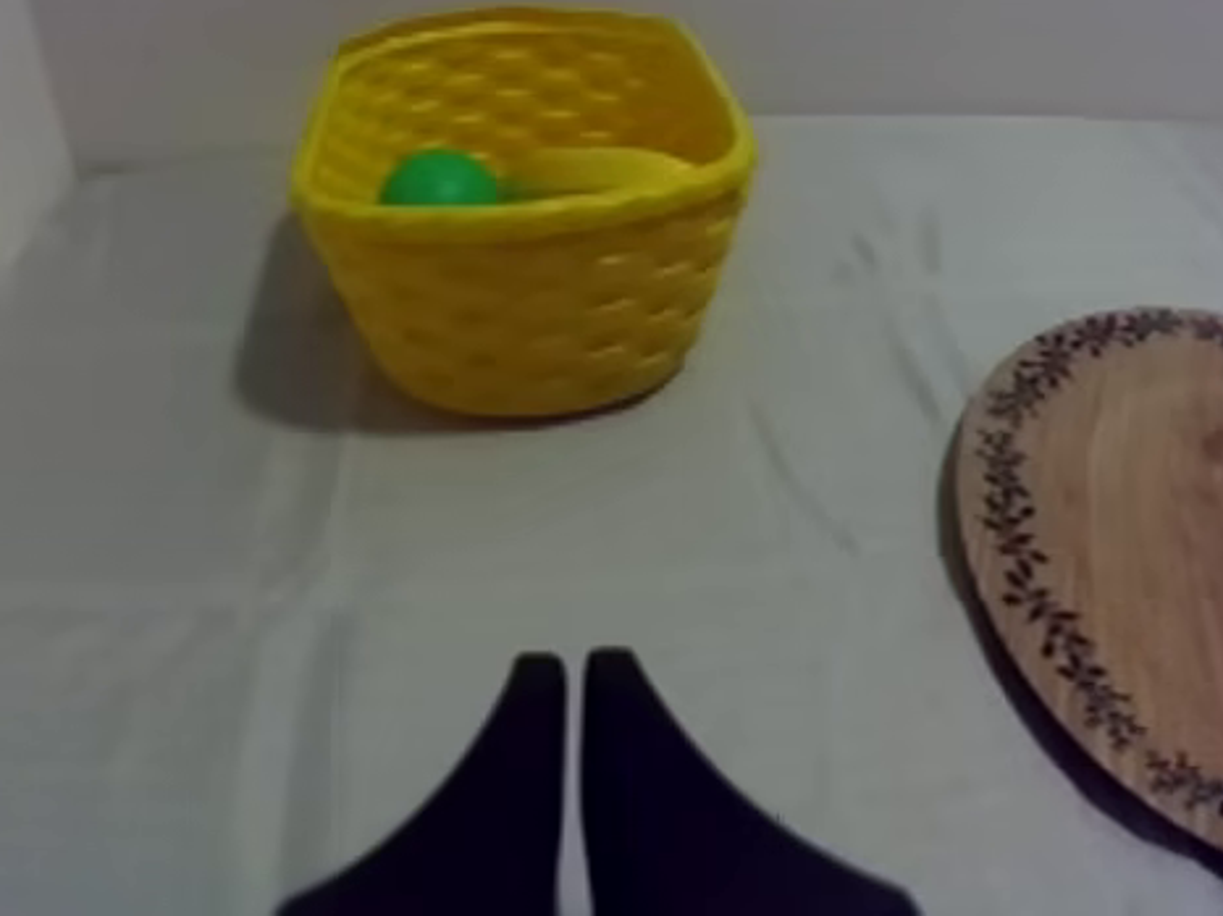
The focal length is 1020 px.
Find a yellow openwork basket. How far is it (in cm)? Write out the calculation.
Pixel: (526, 303)
Endpoints: (303, 212), (738, 212)
Apparent size = 738 - 303 = 435 px
Real size ~ 16.9 cm
Distance = focal length * real size / apparent size = 1020 * 16.9 / 435 = 39.6 cm
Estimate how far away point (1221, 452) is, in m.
0.367
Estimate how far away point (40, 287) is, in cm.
57.4
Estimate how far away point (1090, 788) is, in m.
0.273
